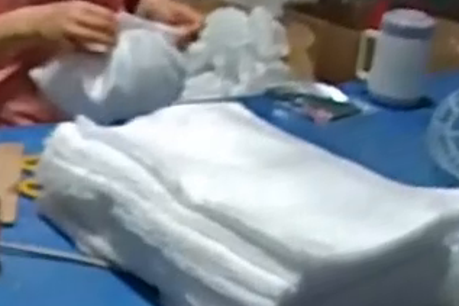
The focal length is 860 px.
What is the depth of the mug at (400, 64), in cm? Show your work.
Endpoints: (407, 8), (392, 106)
Physical size ≈ 17.1 cm
Size in pixels = √((407 − 392)² + (106 − 8)²) = 99 px
Depth = focal length × physical size / size in pixels = 860 × 17.1 / 99 = 148.5 cm
